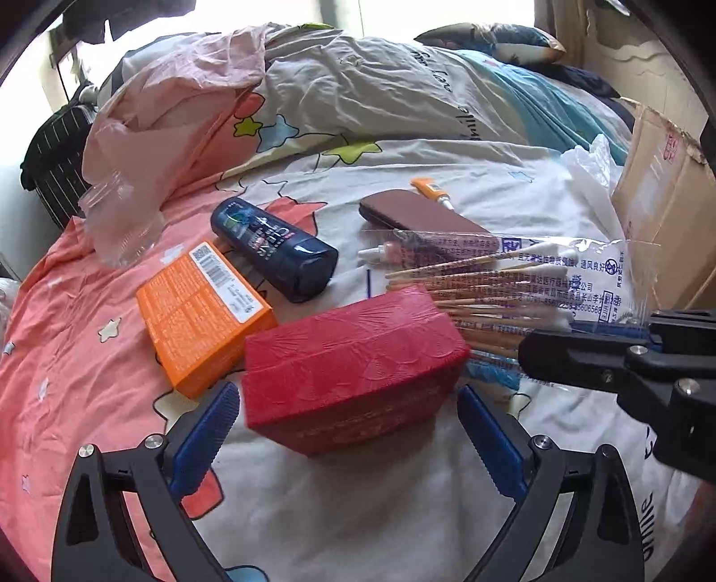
Operator: how far away is point (317, 297) from the camera in this shot
I need it in millimetres.
Robot: 178 millimeters.
Operator: Does the gap between the lens and point (327, 365) exceed 40 millimeters?
Robot: Yes.
Operator: How far from point (461, 403) is point (317, 297) (millimetres)?
Robot: 110 millimeters.
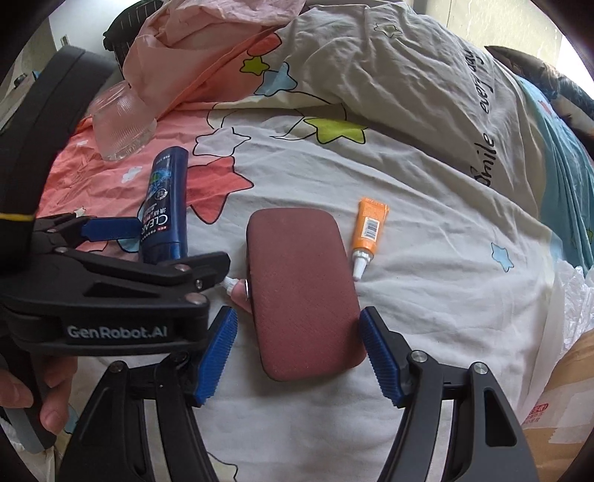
Operator: how far away is point (202, 275) from the camera in this shot
I need it in millimetres.
Robot: 95 millimeters.
Operator: Does the gap between the lens and point (286, 196) exceed 100 millimeters?
Robot: Yes.
Operator: How far from point (202, 275) is point (214, 66) (millimetres)?
Robot: 303 millimeters.
